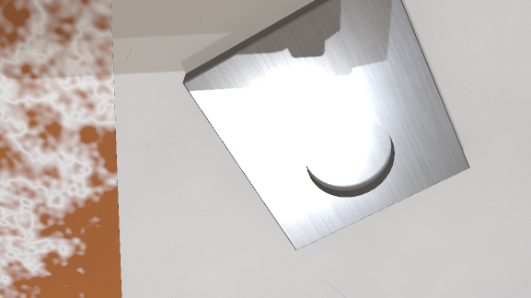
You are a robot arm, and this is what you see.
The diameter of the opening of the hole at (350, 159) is 3.3 cm.
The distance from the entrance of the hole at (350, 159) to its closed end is 0.5 cm.
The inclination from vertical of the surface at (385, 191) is 90°.
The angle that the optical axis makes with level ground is 64°.
